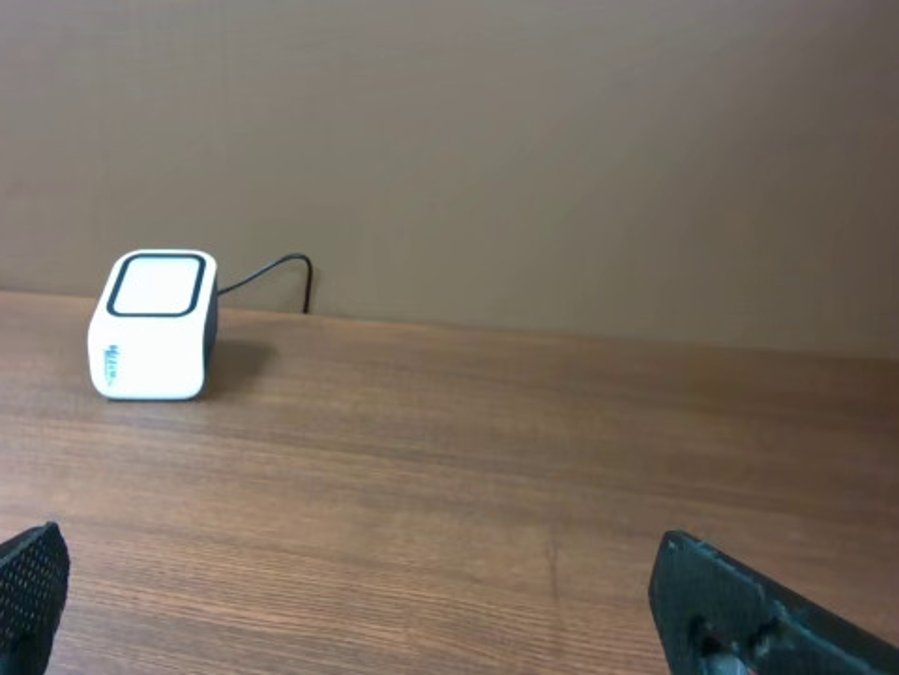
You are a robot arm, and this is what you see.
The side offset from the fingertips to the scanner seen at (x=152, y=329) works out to 6.4 in left.
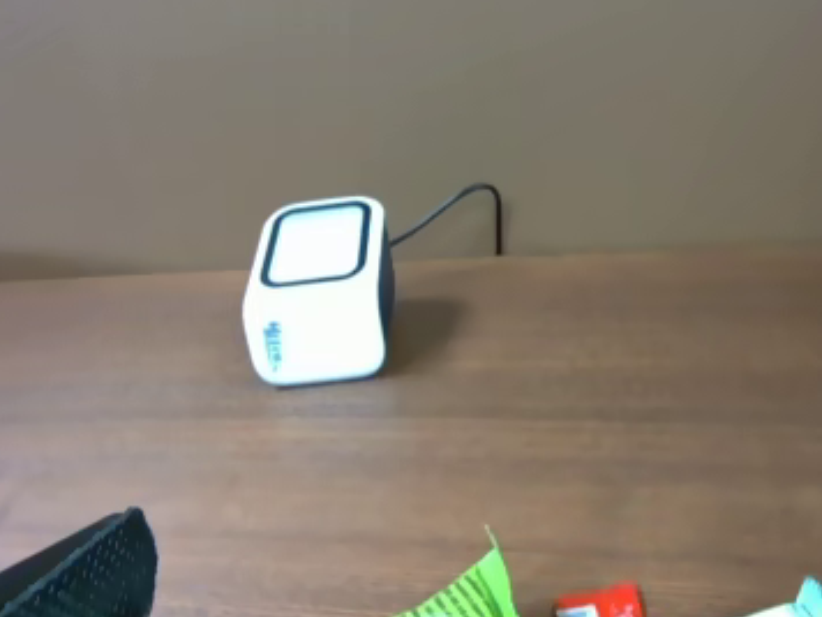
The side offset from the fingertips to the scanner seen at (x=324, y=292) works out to 4.9 in left.
